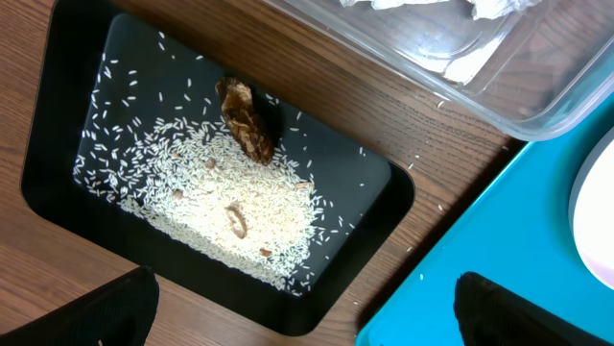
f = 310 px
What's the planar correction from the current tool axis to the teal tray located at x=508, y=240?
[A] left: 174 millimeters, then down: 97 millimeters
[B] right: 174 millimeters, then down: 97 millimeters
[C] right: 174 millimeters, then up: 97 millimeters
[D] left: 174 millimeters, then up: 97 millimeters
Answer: [B] right: 174 millimeters, then down: 97 millimeters
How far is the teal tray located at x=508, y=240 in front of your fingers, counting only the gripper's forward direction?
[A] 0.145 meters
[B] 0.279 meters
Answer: [A] 0.145 meters
